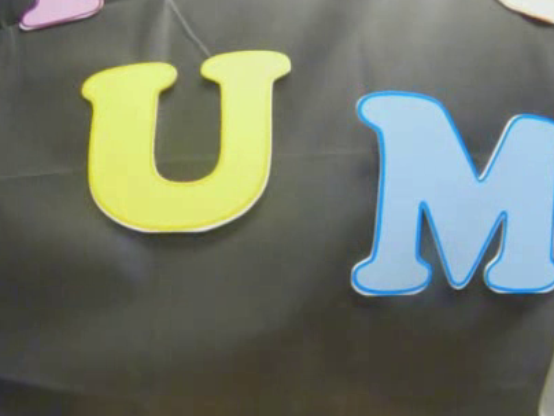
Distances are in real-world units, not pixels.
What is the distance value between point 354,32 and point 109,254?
1.954 ft

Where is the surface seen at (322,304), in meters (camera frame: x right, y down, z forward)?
(0.070, 0.160, 0.638)

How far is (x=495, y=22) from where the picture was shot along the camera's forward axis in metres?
0.699

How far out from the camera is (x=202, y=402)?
0.624 m

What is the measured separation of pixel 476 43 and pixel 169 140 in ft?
1.888

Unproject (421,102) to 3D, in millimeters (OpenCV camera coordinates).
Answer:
(234, -206, 680)

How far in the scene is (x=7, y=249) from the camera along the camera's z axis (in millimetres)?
676

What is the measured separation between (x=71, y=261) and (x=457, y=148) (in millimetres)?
658

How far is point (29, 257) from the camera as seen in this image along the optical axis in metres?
0.671

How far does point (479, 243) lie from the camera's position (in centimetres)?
63.8

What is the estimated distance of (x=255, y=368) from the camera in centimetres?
62.8

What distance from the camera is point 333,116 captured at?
686 mm

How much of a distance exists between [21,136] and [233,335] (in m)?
0.562

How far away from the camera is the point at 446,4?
71.0 centimetres

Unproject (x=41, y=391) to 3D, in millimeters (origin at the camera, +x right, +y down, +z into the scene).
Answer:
(-424, 355, 637)

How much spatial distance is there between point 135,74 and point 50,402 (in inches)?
26.78

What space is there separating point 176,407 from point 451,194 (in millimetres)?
588

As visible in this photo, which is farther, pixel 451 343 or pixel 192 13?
pixel 192 13

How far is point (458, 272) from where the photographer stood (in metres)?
0.633
